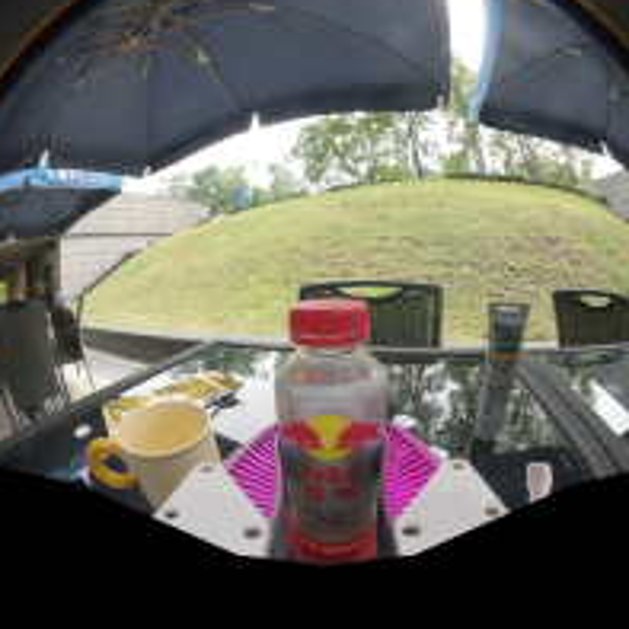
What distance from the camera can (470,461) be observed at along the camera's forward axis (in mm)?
231

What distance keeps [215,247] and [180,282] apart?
2.775 ft

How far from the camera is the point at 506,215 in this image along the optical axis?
3332 millimetres

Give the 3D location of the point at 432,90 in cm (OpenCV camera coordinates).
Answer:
(66.3, -129.1, 109.2)

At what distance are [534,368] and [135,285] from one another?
5.479 m

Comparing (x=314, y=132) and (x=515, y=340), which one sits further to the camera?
(x=314, y=132)

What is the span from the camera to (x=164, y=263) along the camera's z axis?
454.0cm

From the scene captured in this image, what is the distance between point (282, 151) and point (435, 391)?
515.6 cm

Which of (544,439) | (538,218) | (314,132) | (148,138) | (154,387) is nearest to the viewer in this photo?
(544,439)

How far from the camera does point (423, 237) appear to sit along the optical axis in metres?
3.434

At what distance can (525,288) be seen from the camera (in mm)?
2577

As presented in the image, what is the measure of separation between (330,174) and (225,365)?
452.7 centimetres

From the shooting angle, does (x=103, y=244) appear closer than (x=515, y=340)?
No

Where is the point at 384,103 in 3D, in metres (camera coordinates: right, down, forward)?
(0.387, -1.207, 1.217)

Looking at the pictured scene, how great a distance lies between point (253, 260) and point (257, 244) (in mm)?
368

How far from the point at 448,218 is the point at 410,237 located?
2.484ft

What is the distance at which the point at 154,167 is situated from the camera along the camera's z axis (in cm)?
188.6

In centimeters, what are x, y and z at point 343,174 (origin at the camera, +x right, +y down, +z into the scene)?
(46.5, -236.2, 426.5)

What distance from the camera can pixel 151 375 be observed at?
52.5 centimetres

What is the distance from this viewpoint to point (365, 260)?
341.6 cm

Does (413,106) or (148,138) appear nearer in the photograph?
(413,106)

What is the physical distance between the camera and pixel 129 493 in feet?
0.604

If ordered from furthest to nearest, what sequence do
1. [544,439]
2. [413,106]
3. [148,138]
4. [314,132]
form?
1. [314,132]
2. [148,138]
3. [413,106]
4. [544,439]
